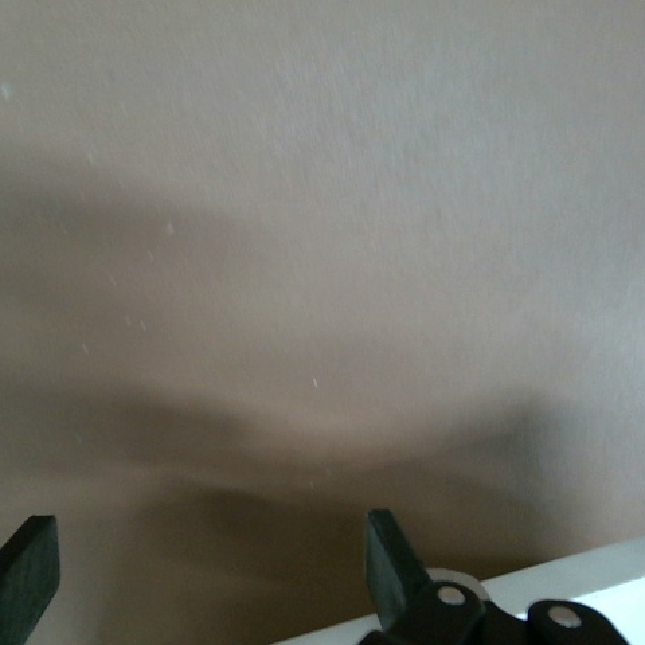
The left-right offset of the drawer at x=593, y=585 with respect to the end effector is 11.6 cm right.
